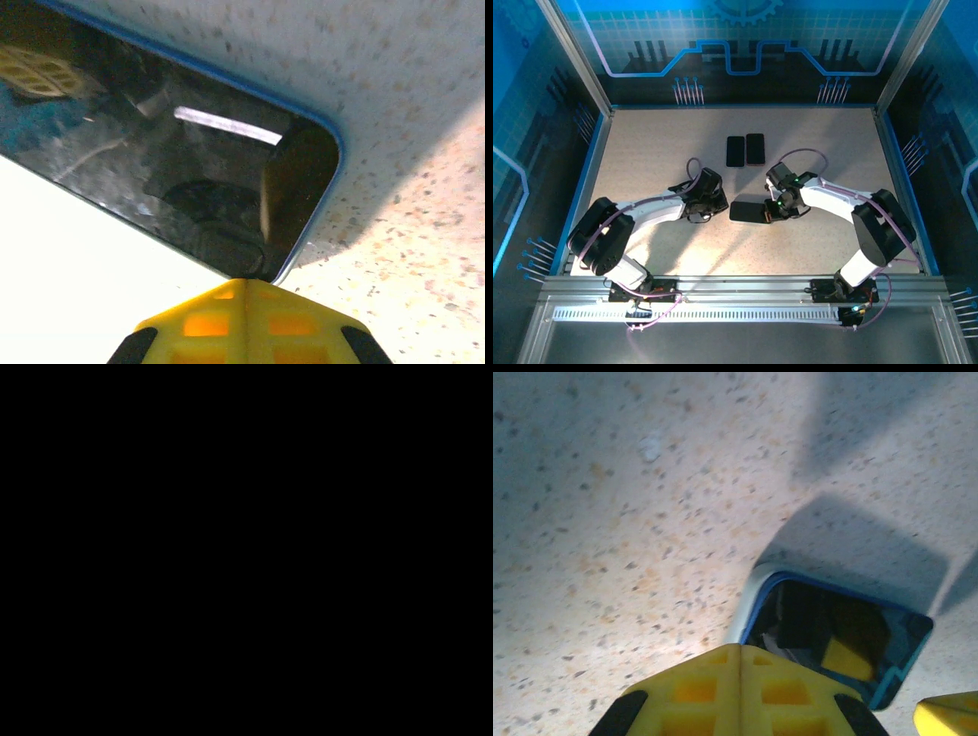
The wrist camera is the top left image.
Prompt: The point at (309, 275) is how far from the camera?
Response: Around 116 mm.

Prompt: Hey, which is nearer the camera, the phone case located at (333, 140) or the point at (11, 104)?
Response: The phone case located at (333, 140), by the look of it.

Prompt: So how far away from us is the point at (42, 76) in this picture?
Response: Roughly 111 mm.

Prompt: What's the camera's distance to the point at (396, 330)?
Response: Approximately 112 mm.

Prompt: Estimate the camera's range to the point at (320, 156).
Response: 94 mm or so.

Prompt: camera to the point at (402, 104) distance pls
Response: 87 mm.

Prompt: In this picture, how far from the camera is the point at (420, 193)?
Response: Around 94 mm.

